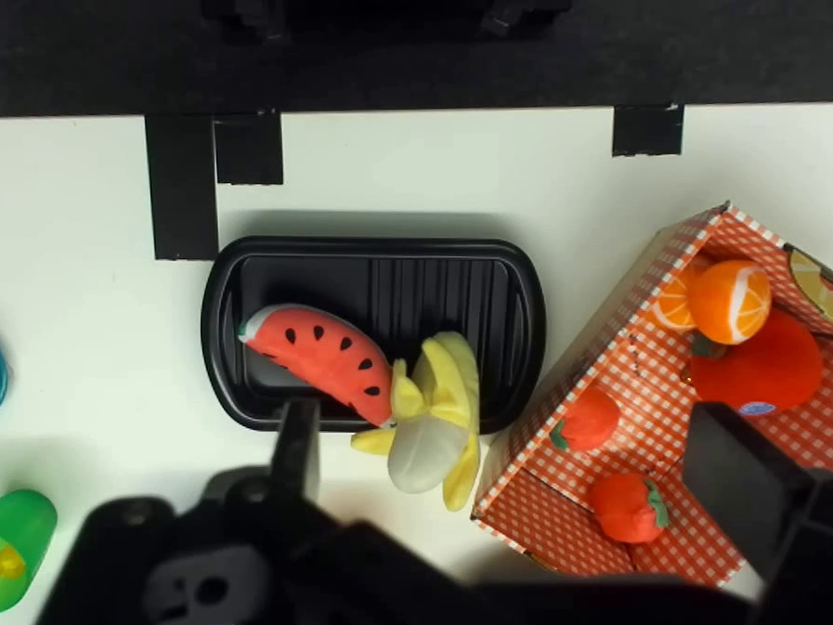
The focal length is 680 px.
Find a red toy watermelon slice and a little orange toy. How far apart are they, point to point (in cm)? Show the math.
Red toy watermelon slice: pixel (292, 332), depth ≈ 48.8 cm
Little orange toy: pixel (627, 502), depth ≈ 51.5 cm
Gap in the image plane ≈ 28.1 cm
Depth gap = 51.5 - 48.8 = 2.7 cm
Straight-line distance = √(gap in the image plane² + depth gap²) = √(28.1² + 2.7²) = 28.2 cm
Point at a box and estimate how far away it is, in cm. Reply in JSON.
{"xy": [821, 423], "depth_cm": 46.8}
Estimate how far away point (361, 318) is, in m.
0.534
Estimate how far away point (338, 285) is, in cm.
52.7
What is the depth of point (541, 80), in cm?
108.5
